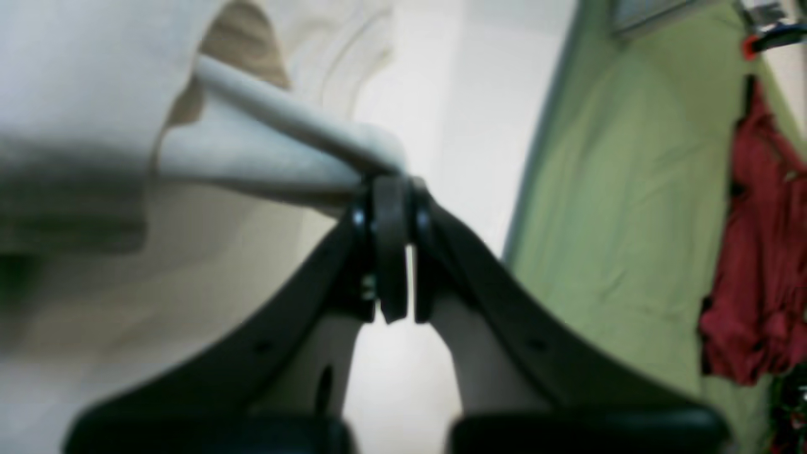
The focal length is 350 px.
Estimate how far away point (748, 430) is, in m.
0.531
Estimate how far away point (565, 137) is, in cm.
30.3
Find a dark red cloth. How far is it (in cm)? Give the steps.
Location: (756, 252)
Edge pixels: (753, 79), (753, 384)
Apparent size = 384 − 79 = 305 px
Actual size ≈ 46.0 cm
Depth = focal length × actual size ÷ apparent size = 350 × 46.0 ÷ 305 = 52.8 cm
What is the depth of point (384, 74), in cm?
22.2
